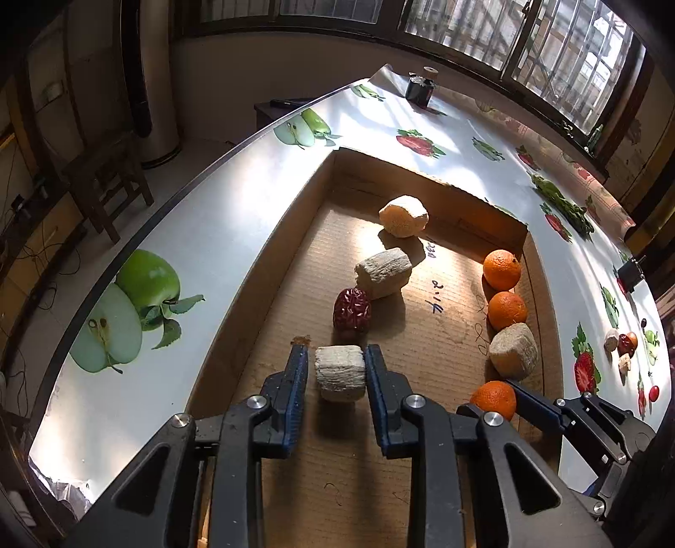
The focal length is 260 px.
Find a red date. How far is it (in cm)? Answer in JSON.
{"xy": [350, 311], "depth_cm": 14.0}
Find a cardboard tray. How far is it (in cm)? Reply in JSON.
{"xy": [336, 493], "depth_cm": 10.2}
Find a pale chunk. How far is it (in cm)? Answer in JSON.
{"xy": [404, 217], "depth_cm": 18.3}
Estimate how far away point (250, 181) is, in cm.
19.3
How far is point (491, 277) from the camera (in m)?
0.18
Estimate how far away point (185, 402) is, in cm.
11.3
